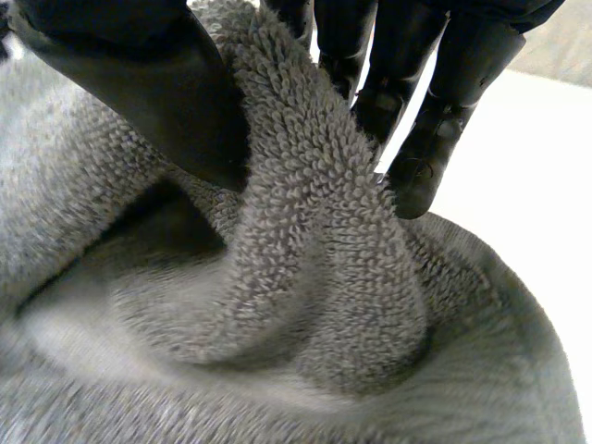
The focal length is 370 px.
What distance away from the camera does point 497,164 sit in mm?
344

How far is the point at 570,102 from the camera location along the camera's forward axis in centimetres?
46.2

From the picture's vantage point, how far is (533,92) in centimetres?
49.1

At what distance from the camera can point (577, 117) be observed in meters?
0.426

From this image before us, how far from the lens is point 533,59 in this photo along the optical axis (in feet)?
1.809

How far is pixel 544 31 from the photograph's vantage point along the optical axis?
20.78 inches

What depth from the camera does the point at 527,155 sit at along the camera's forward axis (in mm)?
355

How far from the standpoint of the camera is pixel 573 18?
497 millimetres

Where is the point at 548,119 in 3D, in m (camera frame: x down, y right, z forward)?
(-0.115, 0.298, 0.420)

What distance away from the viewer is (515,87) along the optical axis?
1.671 feet
